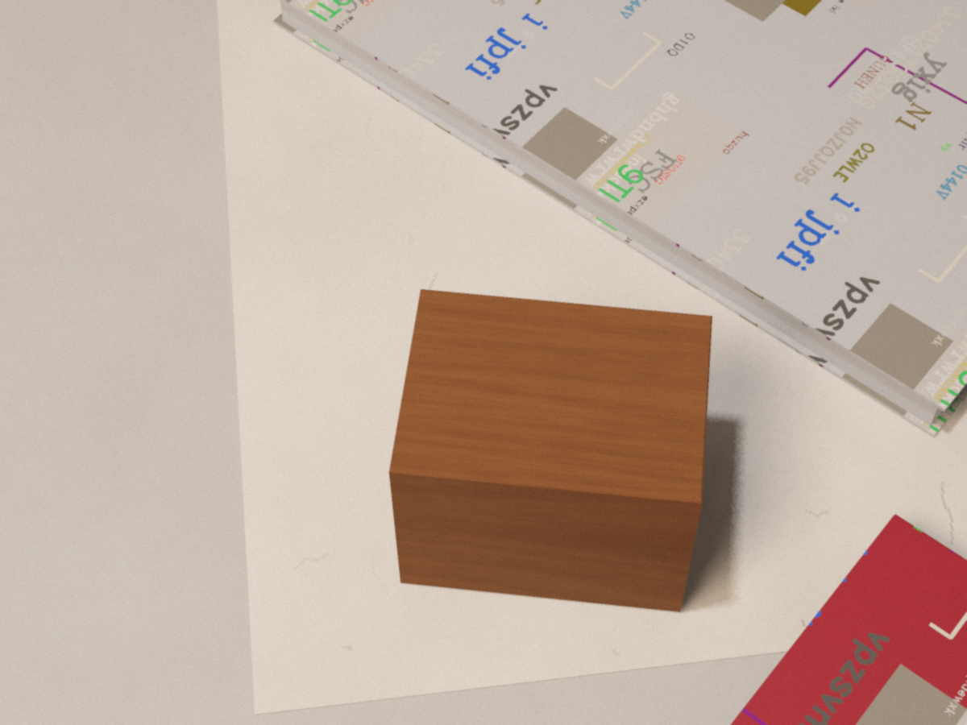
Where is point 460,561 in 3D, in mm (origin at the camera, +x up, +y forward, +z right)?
(-39, 339, -5)

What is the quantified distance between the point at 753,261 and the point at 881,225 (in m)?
0.031

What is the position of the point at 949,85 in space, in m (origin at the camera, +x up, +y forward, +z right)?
(0.066, 0.410, 0.111)

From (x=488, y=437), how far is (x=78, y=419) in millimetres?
106

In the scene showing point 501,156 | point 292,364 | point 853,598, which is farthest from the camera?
point 501,156

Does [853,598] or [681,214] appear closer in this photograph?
[853,598]

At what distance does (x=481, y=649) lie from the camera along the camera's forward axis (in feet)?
1.123

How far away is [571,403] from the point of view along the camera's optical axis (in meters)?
0.321

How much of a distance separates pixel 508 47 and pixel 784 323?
98 mm

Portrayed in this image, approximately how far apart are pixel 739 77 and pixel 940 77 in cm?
4.8

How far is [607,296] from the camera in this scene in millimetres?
390

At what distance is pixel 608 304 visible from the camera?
15.32 inches

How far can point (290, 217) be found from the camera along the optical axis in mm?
404

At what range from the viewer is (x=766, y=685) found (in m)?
0.323

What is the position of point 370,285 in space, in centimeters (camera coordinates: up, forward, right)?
(1.8, 39.3, -2.6)

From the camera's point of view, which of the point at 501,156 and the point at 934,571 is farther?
the point at 501,156

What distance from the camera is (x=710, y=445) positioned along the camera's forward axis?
368mm

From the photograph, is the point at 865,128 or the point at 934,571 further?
the point at 865,128

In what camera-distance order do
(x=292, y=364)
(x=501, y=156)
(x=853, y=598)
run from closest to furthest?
(x=853, y=598) < (x=292, y=364) < (x=501, y=156)

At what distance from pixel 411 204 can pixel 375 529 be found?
0.087 m

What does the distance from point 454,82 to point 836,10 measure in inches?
3.82

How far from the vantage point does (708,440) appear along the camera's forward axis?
369 millimetres

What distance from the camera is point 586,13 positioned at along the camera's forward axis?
42.4 cm
